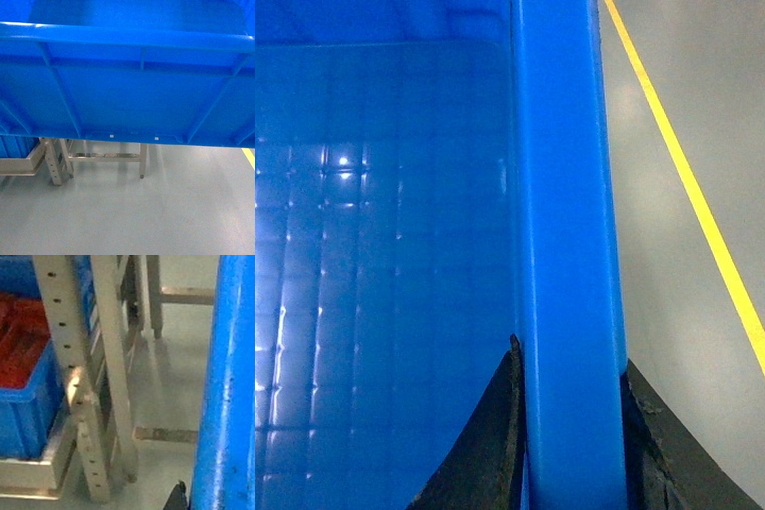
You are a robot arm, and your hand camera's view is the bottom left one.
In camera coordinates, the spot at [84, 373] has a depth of 972 millimetres.
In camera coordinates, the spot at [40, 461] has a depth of 966 millimetres.
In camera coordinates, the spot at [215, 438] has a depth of 72 millimetres.
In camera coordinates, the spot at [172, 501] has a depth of 89 millimetres.
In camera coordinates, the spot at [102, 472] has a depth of 1163 millimetres.
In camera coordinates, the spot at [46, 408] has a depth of 990 millimetres.
